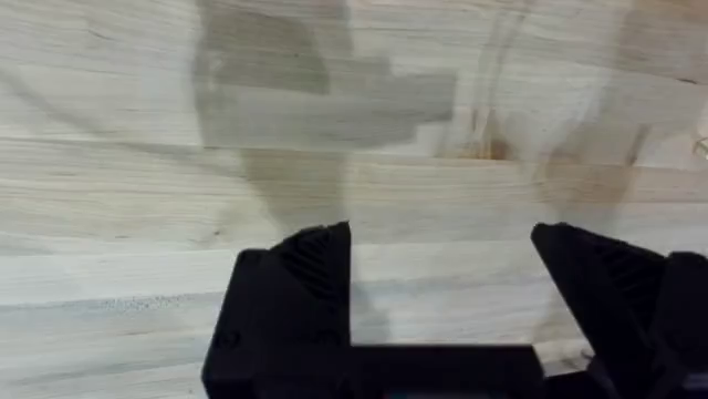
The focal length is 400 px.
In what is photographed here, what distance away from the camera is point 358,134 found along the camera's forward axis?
319 millimetres

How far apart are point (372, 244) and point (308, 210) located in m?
0.08

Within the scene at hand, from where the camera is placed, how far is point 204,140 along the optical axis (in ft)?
0.94

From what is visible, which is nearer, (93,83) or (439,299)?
(93,83)

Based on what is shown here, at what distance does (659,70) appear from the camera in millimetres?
369

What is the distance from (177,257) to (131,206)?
0.188 ft

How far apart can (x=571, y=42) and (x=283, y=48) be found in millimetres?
233

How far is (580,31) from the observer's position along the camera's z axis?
32.5cm

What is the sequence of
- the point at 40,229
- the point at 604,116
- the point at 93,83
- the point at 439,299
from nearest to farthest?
1. the point at 93,83
2. the point at 40,229
3. the point at 604,116
4. the point at 439,299

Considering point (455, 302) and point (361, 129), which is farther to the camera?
point (455, 302)

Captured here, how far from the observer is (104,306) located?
0.34 meters

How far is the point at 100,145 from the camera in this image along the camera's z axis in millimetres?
270

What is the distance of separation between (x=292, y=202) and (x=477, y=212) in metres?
0.18

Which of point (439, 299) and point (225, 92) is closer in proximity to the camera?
point (225, 92)

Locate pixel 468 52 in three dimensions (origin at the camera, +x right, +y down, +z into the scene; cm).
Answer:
(9.0, -11.5, 30.8)

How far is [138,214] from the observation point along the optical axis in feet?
0.99

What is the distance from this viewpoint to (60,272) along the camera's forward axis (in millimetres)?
308

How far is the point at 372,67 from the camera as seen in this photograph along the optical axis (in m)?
0.29

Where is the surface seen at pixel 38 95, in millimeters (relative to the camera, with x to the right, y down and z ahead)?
(-190, -65, 245)

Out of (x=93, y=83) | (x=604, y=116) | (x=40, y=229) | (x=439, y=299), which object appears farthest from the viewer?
(x=439, y=299)

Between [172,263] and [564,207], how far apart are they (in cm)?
39.1

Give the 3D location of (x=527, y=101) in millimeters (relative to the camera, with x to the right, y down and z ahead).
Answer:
(151, -88, 346)

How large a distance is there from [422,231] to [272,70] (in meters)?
0.20
